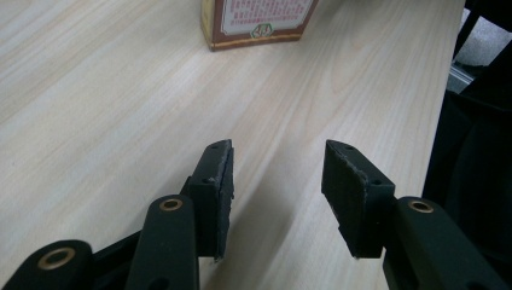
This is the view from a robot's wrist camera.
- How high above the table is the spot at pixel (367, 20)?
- It's 0.0 in up.
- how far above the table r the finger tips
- I'd estimate 0.7 in.
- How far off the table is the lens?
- The camera is at 4.7 in.
